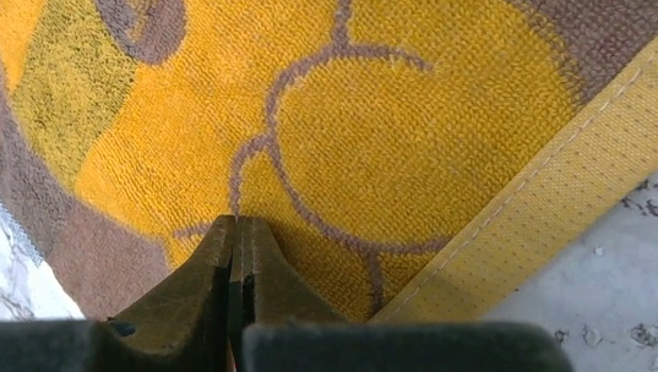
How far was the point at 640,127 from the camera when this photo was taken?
0.10 m

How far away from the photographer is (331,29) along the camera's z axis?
122 mm

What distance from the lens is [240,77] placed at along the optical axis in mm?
137

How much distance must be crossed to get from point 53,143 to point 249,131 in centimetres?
9.2

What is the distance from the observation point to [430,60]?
115 millimetres

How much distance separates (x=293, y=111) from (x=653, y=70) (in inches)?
2.92

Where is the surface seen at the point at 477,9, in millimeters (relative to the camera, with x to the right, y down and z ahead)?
(29, -35, 108)

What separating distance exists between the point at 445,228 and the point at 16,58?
164mm

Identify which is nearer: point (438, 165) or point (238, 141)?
point (438, 165)

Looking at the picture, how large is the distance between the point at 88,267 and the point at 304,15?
13.4 cm

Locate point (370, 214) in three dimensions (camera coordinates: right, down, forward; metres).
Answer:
(0.010, 0.007, 0.132)

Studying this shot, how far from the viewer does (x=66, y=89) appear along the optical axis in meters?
0.17

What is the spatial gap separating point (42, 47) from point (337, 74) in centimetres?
11.5

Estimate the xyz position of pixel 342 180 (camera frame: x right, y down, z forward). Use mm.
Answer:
(3, -1, 133)

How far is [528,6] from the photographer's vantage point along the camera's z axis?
104 mm

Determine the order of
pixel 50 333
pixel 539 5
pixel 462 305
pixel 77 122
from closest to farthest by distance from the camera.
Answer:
pixel 50 333 → pixel 539 5 → pixel 462 305 → pixel 77 122

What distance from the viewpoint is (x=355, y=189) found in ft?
0.43

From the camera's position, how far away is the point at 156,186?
16.4cm

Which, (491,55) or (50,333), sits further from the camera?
(491,55)

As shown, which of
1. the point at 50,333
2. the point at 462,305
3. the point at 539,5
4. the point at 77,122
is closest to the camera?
the point at 50,333

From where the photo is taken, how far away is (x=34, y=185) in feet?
0.66

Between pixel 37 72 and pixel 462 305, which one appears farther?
pixel 37 72

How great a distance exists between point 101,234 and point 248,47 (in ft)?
0.32
